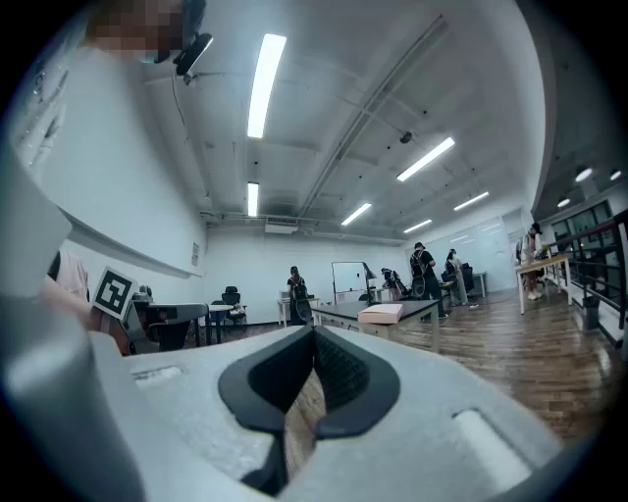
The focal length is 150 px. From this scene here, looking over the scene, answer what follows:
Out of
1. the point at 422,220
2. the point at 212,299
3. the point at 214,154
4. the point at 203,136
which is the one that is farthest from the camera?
the point at 422,220

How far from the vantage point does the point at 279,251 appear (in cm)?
471.4

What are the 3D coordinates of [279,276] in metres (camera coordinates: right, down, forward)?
(-1.071, 0.750, 4.507)

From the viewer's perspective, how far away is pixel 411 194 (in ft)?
14.142

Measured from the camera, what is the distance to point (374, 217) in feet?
19.334

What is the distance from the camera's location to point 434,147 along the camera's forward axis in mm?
1681

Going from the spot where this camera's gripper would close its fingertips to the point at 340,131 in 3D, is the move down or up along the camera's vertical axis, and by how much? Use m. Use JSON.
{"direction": "up", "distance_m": 2.091}

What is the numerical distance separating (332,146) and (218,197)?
9.847 ft

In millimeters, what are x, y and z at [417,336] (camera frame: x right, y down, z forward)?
(1738, 1425, 1996)

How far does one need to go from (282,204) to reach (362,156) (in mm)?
2537

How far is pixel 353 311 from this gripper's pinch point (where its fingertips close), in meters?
1.405

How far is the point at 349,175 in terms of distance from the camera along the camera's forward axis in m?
3.434

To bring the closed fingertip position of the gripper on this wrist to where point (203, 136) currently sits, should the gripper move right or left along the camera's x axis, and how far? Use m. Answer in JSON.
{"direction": "left", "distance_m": 1.807}

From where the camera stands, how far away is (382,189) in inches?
160.73

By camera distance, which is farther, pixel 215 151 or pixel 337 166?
pixel 337 166

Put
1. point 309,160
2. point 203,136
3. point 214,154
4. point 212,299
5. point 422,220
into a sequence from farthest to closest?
1. point 422,220
2. point 212,299
3. point 309,160
4. point 214,154
5. point 203,136

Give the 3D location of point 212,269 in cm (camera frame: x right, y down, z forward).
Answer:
(-300.1, 51.3, 390.5)

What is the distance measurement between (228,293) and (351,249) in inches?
176.66

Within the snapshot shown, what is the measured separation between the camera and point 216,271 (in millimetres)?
3926

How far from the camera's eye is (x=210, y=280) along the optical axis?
379.4 cm

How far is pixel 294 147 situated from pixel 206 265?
12.963ft

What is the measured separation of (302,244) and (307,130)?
345.5 cm

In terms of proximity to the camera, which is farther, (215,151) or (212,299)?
(212,299)

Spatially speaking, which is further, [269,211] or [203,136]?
[269,211]

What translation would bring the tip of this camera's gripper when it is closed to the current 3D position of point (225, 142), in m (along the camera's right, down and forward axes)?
(-1.505, -1.923, 1.877)

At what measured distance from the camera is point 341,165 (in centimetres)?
310.8

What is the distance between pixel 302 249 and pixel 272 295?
1792 millimetres
